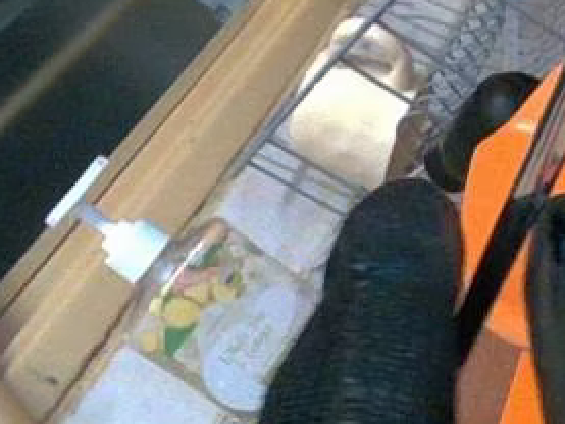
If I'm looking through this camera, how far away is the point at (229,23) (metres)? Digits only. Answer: 0.707
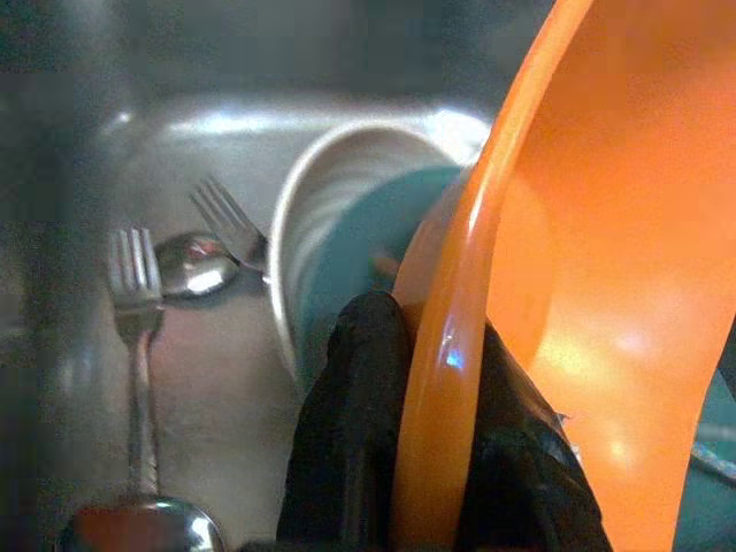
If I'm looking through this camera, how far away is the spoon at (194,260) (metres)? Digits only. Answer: 0.232
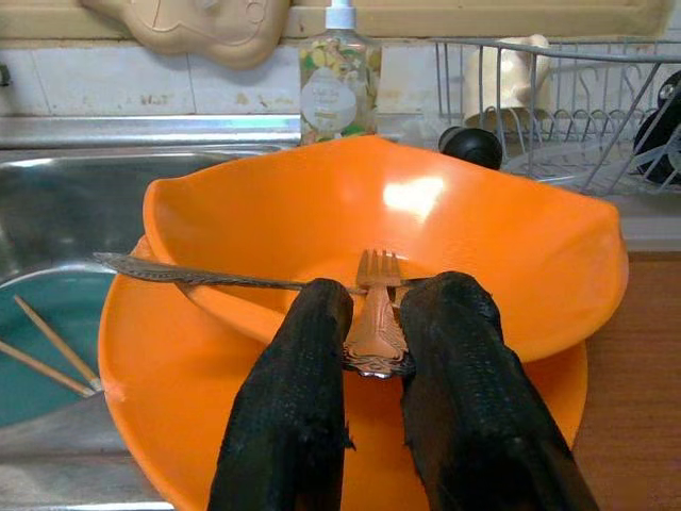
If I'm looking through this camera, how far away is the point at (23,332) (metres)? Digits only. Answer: 0.348
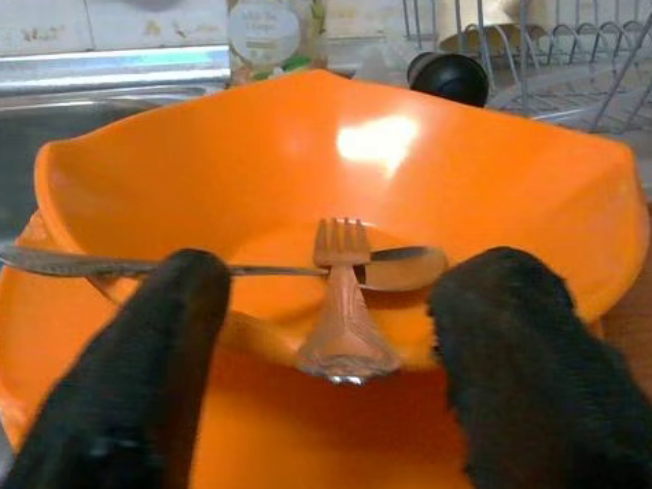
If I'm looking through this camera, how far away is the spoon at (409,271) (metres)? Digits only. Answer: 0.222
